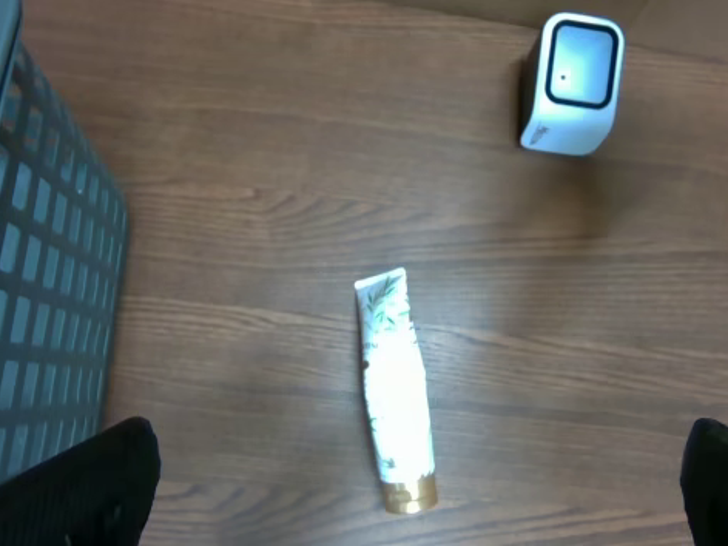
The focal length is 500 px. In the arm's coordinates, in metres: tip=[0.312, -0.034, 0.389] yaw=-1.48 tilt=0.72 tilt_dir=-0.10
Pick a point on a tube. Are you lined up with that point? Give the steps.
Tube: at (395, 381)
Going straight down, the gripper lands at: (342, 407)
Gap right in the image ≈ 0.044 m
Gap up in the image ≈ 0.023 m
Image right, in the arm's axes = (cos(yaw), sin(yaw)) = (cos(-1.48), sin(-1.48)) = (0.091, -0.996)
Image up, in the arm's axes = (-sin(yaw), cos(yaw)) = (0.996, 0.091)
Move = gap right · image right + gap up · image up = 0.044 · (0.091, -0.996) + 0.023 · (0.996, 0.091) = (0.027, -0.042) m
Target = tip + move = (0.312, -0.034) + (0.027, -0.042) = (0.339, -0.076) m
Length of the move = √(0.027² + (-0.042)²) = 0.050 m
Lined up (within 0.02 m)? 0.050 ≥ 0.02, so no
